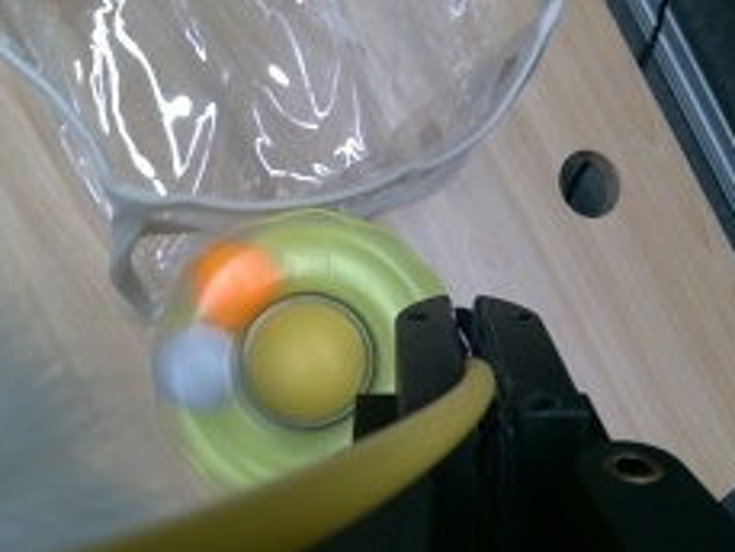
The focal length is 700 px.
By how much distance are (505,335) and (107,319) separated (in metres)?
0.354

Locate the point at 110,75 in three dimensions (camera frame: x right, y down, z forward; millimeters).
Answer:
(-152, -119, 428)

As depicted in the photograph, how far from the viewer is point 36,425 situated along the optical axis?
1.301 feet

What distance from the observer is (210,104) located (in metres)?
0.440

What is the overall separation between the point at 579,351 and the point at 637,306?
5.9 cm

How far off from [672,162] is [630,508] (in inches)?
20.13

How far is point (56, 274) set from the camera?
409 millimetres

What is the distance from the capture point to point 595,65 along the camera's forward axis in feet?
1.676

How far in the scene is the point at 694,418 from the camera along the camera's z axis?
1.633 feet

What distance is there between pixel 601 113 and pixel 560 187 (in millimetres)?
68

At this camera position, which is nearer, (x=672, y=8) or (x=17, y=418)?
(x=17, y=418)

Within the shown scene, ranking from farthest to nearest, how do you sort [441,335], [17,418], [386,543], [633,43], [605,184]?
[633,43] > [605,184] > [17,418] > [441,335] > [386,543]

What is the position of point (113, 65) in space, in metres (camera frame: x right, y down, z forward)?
(-0.150, -0.125, 0.429)

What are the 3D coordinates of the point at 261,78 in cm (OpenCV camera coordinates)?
(-6.6, -12.4, 45.0)

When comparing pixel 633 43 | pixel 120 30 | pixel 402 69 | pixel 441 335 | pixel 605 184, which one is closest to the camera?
pixel 441 335

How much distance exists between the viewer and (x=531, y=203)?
19.12 inches

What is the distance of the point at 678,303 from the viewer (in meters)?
0.506

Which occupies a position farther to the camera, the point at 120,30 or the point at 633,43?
the point at 633,43

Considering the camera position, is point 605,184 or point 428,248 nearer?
point 428,248

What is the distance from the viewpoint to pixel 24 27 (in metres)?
0.420

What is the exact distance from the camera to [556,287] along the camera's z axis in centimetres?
48.3

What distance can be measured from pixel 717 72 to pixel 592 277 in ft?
3.628

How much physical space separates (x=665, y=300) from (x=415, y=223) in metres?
0.200
